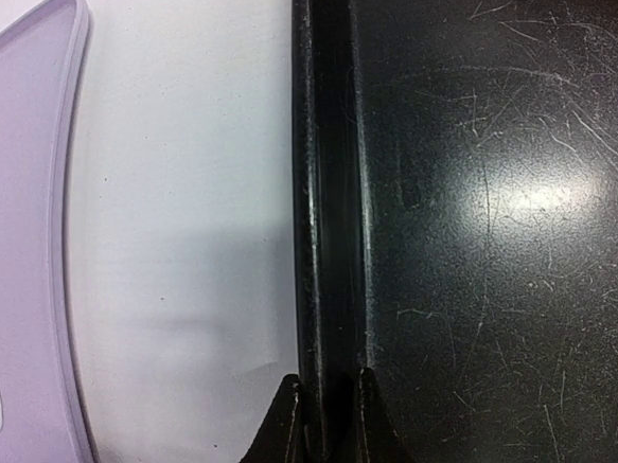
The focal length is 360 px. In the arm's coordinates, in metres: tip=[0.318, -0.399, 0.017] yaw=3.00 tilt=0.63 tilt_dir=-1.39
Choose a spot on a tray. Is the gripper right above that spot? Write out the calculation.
Tray: at (327, 166)
Spot straight below the gripper: (325, 389)
Gap right in the picture: about 0.002 m
Gap up in the picture: about 0.062 m
Picture right, in the arm's axes = (cos(yaw), sin(yaw)) = (cos(3.00), sin(3.00)) = (-0.990, 0.141)
Picture up, in the arm's axes = (-sin(yaw), cos(yaw)) = (-0.141, -0.990)
Move = gap right * picture right + gap up * picture up = 0.002 * (-0.990, 0.141) + 0.062 * (-0.141, -0.990) = (-0.011, -0.061) m
Goal = tip + move = (0.318, -0.399) + (-0.011, -0.061) = (0.307, -0.460) m
Length of the move = sqrt((-0.011)^2 + (-0.061)^2) = 0.062 m
Lined up (within 0.02 m)? 0.062 >= 0.02, so no
